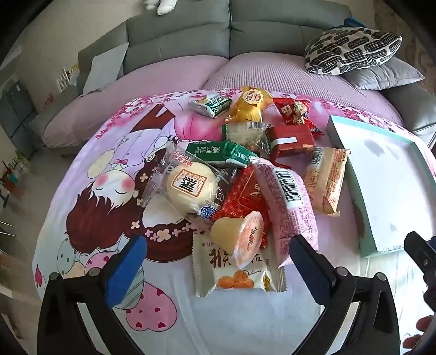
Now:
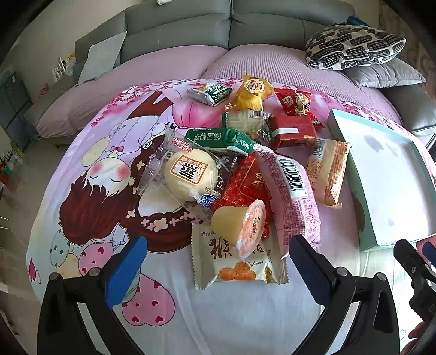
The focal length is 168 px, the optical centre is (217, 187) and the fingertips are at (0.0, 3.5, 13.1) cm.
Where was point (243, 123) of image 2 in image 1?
[242, 135]
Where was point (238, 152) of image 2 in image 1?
[237, 164]
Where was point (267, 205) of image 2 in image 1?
[265, 215]
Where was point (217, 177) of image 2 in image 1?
[216, 190]
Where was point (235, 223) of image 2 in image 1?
[232, 234]
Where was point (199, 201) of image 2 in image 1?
[199, 213]
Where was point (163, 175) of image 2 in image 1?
[165, 188]
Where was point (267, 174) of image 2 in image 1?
[264, 186]
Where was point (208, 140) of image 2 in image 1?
[208, 153]
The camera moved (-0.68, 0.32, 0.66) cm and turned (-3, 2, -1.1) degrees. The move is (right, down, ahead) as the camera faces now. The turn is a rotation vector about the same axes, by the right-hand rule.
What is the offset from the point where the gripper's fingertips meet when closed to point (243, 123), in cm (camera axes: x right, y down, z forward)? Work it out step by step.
In image 1: (242, 135)
Lens distortion: small
With the camera's turn undone = (242, 135) rotated by (3, -2, 1.1) degrees = (238, 126)
Parallax in x = 238 - 243 = -5 px, too small to triangulate
Depth ≈ 21.6 cm
Right of the camera ≈ 3.6 cm
Down from the camera ≈ -8.8 cm
Offset = (right, down, depth) - fingertips = (3.6, -8.8, 21.6) - (0.0, 3.5, 13.1) = (3.6, -12.3, 8.5) cm
If I closed now, would that point be between the fingertips? no
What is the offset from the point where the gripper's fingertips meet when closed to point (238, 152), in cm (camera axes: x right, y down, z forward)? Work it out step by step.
In image 1: (237, 164)
Lens distortion: small
With the camera's turn undone = (237, 164) rotated by (3, -2, 1.1) degrees = (232, 155)
Parallax in x = 232 - 238 = -6 px, too small to triangulate
Depth ≈ 18.2 cm
Right of the camera ≈ 2.4 cm
Down from the camera ≈ -3.9 cm
Offset = (right, down, depth) - fingertips = (2.4, -3.9, 18.2) - (0.0, 3.5, 13.1) = (2.4, -7.4, 5.1) cm
If I closed now, would that point be between the fingertips? no
